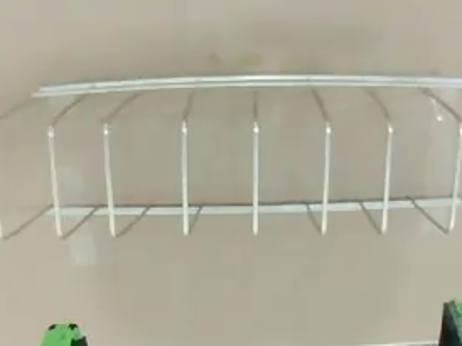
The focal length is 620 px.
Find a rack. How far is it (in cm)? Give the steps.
Position in the image: (371, 102)
Edges: (252, 75), (253, 233)
Span in pixels = √((253 − 252)² + (233 − 75)²) = 158 px
Real span ≈ 10.9 cm
Depth = focal length × real span ÷ span in pixels = 620 × 10.9 ÷ 158 = 42.8 cm
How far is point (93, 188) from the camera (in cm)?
42.4
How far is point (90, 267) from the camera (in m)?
0.442
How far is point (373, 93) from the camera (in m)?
0.411
